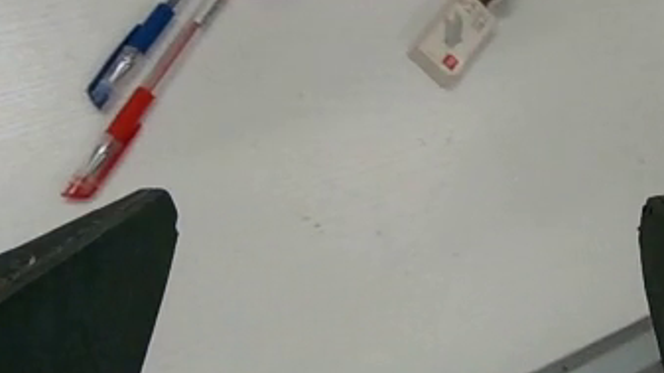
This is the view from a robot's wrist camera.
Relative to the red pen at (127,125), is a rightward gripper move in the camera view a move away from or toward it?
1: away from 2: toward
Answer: 1
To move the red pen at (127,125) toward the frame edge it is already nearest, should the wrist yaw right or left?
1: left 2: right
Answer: 2
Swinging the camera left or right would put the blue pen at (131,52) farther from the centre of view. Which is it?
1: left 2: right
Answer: 2
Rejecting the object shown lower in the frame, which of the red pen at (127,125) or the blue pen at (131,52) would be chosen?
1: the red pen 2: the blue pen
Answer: 2
